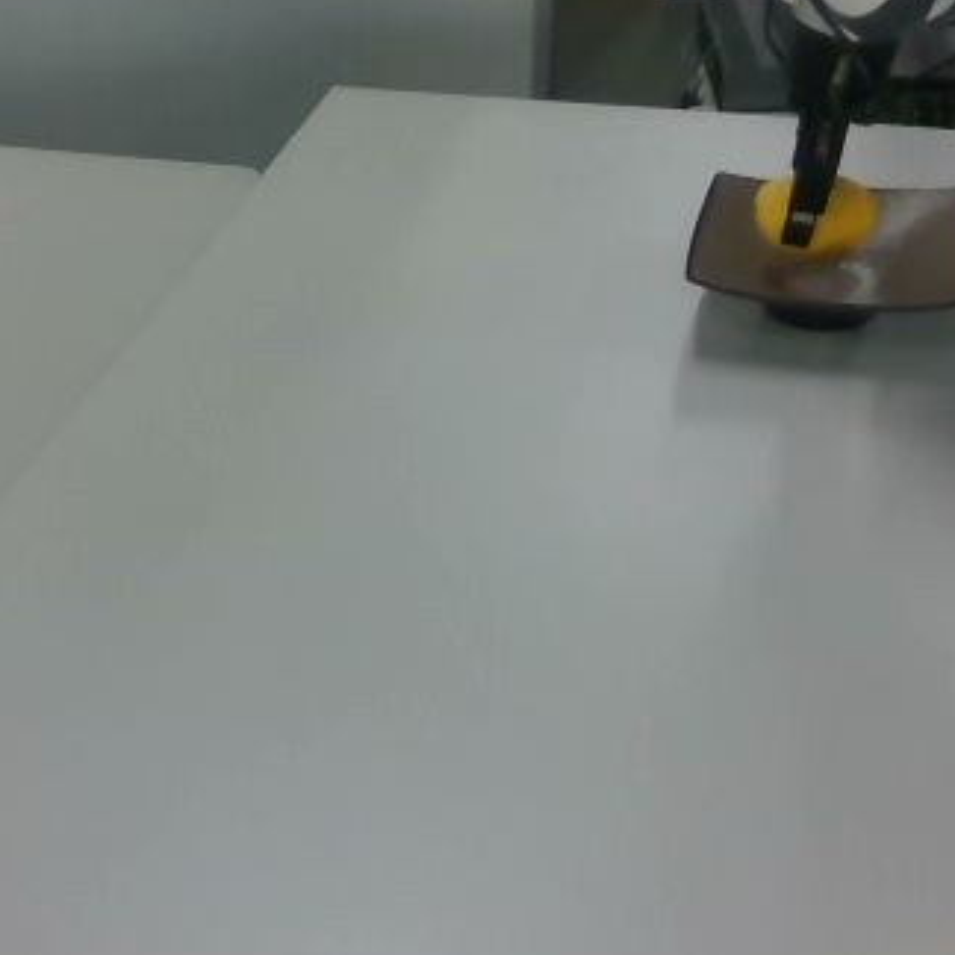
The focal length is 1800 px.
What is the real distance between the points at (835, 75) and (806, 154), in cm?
6.0
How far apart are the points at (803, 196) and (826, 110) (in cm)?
6.7
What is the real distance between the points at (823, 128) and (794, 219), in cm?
7.9
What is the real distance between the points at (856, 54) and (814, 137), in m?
0.070
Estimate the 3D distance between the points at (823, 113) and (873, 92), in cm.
3.8
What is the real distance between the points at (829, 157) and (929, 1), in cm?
20.3
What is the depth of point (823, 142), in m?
1.343
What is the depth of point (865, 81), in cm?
132.7
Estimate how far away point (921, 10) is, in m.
1.148
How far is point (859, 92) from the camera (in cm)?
133.3
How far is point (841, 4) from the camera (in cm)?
116.6
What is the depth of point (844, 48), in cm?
133.6
